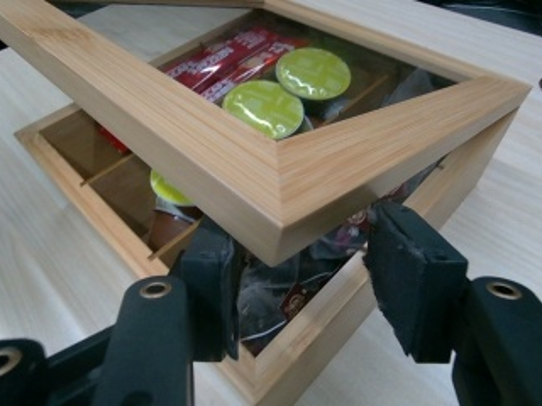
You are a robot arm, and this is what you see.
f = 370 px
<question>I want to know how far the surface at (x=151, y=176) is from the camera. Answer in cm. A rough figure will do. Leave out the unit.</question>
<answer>19</answer>
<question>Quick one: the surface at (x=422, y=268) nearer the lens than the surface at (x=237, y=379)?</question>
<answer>Yes.</answer>
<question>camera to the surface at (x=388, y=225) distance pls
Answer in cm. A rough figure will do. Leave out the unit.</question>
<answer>8</answer>
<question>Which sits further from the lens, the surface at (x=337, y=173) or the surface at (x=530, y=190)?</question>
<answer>surface at (x=530, y=190)</answer>
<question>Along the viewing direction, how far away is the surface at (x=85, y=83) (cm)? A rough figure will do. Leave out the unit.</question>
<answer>11</answer>
